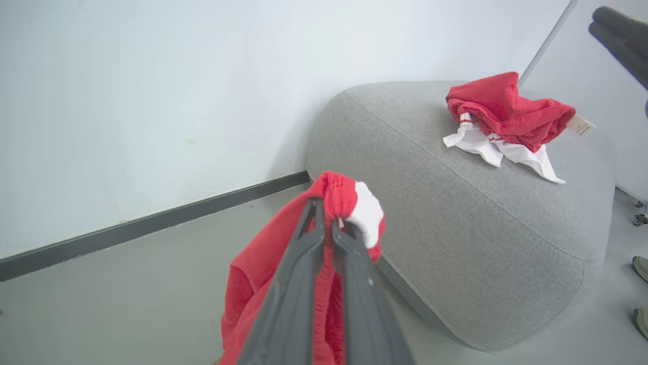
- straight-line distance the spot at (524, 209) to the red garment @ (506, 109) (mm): 144
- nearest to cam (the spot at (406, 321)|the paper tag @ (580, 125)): paper tag @ (580, 125)
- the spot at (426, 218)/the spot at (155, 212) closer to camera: spot at (426, 218)
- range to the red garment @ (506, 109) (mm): 343
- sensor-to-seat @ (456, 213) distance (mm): 364
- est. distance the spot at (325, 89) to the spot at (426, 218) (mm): 362
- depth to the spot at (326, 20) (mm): 452
